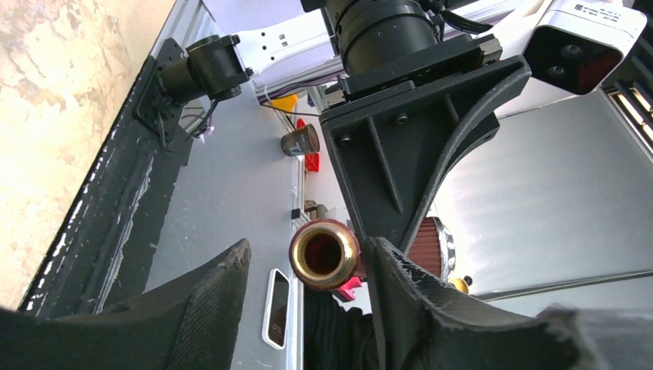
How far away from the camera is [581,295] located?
7.580ft

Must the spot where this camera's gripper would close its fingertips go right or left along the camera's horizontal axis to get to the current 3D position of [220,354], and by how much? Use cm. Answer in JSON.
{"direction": "left", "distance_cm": 2.7}

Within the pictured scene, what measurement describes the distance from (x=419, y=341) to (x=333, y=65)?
85.8cm

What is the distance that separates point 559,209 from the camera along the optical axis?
2595mm

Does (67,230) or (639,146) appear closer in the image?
(67,230)

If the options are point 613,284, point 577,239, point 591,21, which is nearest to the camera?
point 591,21

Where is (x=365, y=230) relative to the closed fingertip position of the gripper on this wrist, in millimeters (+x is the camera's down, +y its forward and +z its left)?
(-5, 9, -24)

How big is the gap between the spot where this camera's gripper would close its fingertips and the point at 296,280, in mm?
732

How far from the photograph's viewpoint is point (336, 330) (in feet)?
3.654

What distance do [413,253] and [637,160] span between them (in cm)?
338.3

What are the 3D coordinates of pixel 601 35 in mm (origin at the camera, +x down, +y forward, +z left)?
(-71, 153, -126)

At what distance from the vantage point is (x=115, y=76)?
0.448 m

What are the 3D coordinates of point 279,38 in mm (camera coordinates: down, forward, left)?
(-222, 491, 78)

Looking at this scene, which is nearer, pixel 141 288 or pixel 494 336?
pixel 494 336

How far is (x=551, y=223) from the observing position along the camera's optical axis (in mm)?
2566

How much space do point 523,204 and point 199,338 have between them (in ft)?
10.078

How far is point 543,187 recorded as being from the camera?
2706 mm

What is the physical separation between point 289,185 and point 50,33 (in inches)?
24.91

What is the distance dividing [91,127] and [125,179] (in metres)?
0.071

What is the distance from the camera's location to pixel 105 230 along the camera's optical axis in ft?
1.243

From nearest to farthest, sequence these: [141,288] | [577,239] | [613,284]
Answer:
[141,288] → [613,284] → [577,239]

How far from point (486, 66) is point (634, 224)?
122.76 inches

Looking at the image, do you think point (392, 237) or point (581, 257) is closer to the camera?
point (392, 237)

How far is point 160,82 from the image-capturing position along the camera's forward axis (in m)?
0.509

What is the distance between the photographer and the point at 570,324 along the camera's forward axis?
0.035 metres

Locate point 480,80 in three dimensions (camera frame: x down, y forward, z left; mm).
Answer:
(-49, 149, -67)

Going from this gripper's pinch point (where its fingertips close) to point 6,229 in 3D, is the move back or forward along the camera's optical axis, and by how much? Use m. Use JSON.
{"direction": "forward", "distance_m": 0.145}
